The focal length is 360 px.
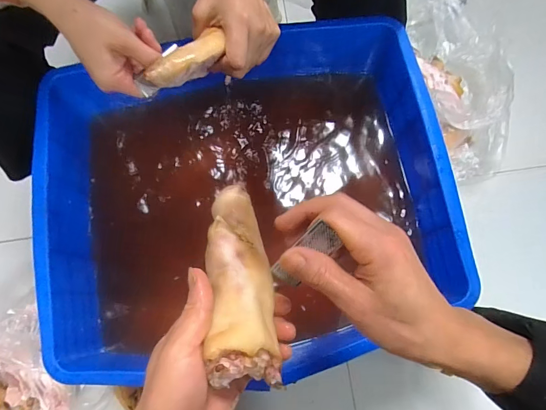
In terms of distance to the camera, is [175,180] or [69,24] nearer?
[69,24]

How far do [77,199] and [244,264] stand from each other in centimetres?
41.7

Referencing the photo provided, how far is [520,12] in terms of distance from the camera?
3.286 feet

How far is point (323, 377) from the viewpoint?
2.404ft

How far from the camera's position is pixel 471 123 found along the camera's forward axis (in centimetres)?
69.9

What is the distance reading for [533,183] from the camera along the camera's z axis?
100.1cm

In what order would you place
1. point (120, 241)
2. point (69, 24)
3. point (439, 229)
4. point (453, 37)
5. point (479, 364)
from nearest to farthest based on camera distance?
point (479, 364) → point (69, 24) → point (439, 229) → point (120, 241) → point (453, 37)

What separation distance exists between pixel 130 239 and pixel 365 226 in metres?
0.488

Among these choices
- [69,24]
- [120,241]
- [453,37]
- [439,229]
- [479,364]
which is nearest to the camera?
[479,364]

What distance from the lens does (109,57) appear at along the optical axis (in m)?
0.346

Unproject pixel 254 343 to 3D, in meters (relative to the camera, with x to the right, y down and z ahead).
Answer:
(-0.013, 0.098, 0.256)

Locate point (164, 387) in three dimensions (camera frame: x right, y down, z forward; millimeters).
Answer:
(-70, 117, 231)

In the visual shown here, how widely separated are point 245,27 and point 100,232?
0.430 meters

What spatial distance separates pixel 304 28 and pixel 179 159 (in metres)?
0.313

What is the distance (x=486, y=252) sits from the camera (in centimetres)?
111.7

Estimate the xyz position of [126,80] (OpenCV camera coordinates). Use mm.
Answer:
(-147, -126, 362)

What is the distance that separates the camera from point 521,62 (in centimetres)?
102.5

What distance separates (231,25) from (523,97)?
1.027 metres

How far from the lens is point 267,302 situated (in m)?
0.291

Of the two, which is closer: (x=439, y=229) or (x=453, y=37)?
(x=439, y=229)

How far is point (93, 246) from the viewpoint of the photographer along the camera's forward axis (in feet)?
1.993

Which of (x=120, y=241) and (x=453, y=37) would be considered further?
(x=453, y=37)

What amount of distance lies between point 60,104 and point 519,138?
1157 millimetres
